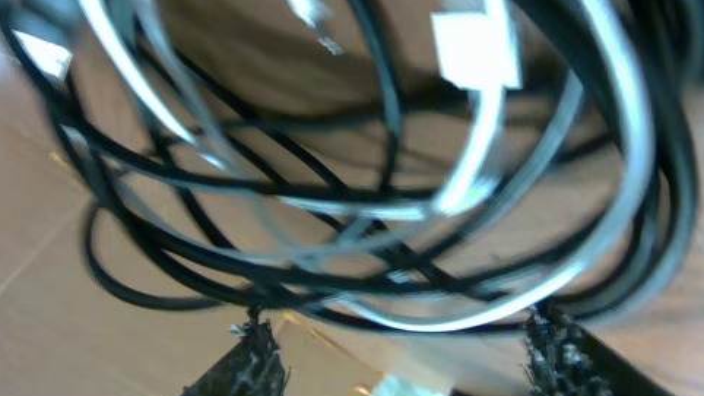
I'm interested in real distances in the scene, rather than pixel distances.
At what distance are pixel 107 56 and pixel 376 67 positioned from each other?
0.181 meters

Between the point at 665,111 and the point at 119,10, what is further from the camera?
the point at 119,10

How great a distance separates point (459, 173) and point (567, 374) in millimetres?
56

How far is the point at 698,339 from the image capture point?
0.471ft

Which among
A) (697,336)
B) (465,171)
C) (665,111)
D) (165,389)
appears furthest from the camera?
(165,389)

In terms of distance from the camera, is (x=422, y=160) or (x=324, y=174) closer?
(x=422, y=160)

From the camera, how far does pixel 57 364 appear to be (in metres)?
0.732

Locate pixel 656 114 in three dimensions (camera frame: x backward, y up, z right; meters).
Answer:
(-0.074, 0.014, 0.051)

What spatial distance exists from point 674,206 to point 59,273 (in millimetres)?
837

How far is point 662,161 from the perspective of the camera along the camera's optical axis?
8.2 centimetres

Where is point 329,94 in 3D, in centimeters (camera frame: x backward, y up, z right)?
(-14.6, 3.2, -0.7)

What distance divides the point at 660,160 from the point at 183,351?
0.819 meters

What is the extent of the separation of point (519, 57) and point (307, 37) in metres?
0.061

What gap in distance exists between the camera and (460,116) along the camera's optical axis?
11.8cm

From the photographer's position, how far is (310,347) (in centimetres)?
85.6

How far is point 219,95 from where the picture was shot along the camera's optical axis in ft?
0.613

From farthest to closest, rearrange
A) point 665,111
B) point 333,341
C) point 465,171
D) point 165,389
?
1. point 333,341
2. point 165,389
3. point 465,171
4. point 665,111

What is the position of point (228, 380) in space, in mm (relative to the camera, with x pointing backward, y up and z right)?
(-76, -28, -19)

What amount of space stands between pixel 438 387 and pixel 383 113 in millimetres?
548

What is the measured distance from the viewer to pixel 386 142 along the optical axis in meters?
0.148

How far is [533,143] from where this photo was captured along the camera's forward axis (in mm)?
108

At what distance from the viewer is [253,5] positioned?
130mm

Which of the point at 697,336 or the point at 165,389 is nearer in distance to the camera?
the point at 697,336
